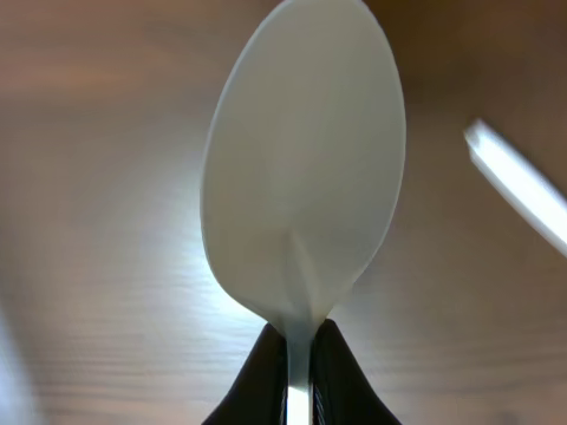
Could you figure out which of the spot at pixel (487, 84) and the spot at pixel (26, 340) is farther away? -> The spot at pixel (26, 340).
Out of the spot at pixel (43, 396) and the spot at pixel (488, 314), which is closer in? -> The spot at pixel (488, 314).
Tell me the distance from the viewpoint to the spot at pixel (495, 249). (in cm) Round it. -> 16cm.
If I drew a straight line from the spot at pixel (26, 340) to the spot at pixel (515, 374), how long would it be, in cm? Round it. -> 26cm.
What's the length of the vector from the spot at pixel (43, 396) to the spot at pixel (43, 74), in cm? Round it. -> 18cm.
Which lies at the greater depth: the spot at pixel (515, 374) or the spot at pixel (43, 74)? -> The spot at pixel (515, 374).
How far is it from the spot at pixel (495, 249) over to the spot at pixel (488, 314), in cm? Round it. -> 3cm.
